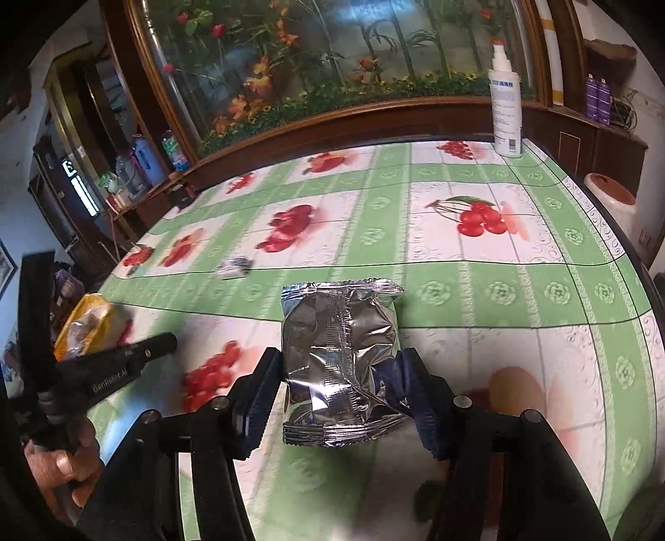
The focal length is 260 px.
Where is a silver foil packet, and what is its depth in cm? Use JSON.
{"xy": [340, 341], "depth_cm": 11.2}
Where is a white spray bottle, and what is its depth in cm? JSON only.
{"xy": [509, 128], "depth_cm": 24.6}
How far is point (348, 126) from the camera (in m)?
0.922
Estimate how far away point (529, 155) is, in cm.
26.1
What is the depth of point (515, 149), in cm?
26.4
